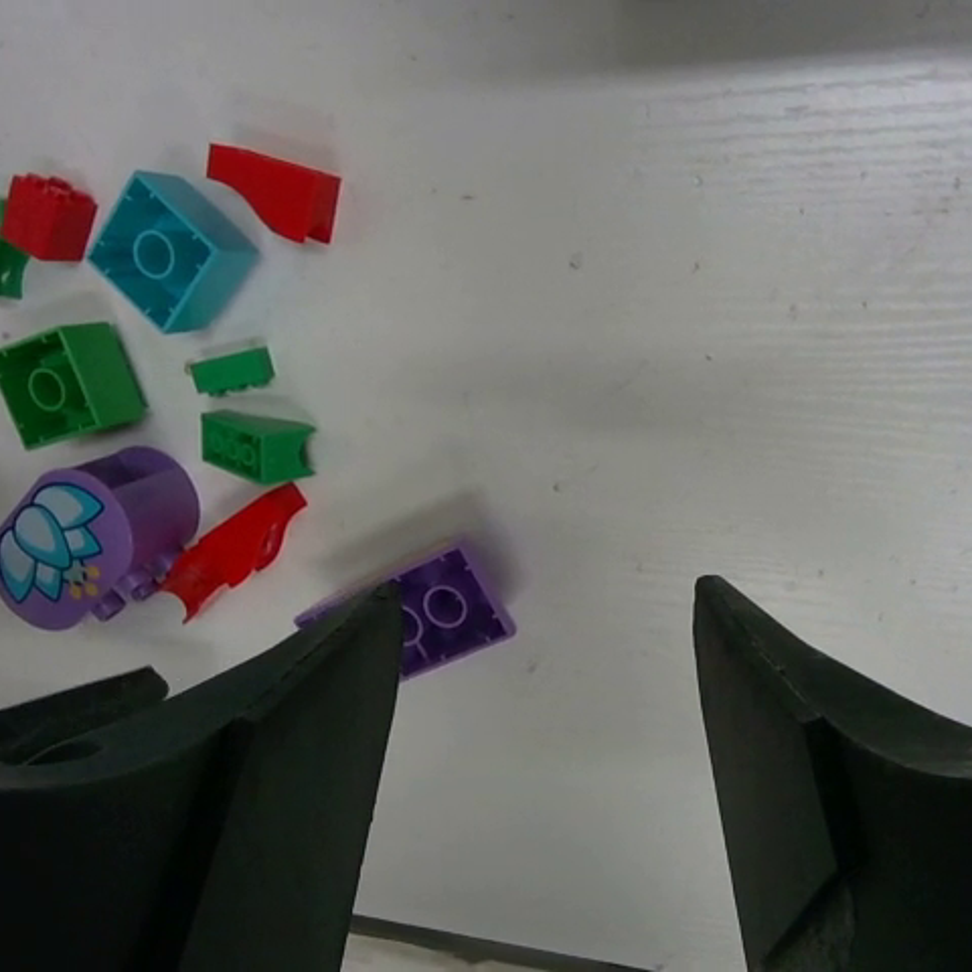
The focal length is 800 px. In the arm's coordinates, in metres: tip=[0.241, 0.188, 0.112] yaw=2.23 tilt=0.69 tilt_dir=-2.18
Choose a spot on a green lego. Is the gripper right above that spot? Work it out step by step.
Green lego: pixel (65, 379)
Spot straight below the gripper: (630, 491)
Error right in the image ~ -0.169 m
Error up in the image ~ 0.033 m
Image right, in the arm's axes = (cos(yaw), sin(yaw)) = (cos(2.23), sin(2.23)) = (-0.612, 0.790)
Image up, in the arm's axes = (-sin(yaw), cos(yaw)) = (-0.790, -0.612)
Move = error right * image right + error up * image up = -0.169 * (-0.612, 0.790) + 0.033 * (-0.790, -0.612) = (0.077, -0.154) m
Goal = tip + move = (0.241, 0.188) + (0.077, -0.154) = (0.318, 0.034) m
Distance to move = sqrt(0.077**2 + (-0.154)**2) = 0.172 m
Lined up (within 0.02 m)? 0.172 >= 0.02, so no
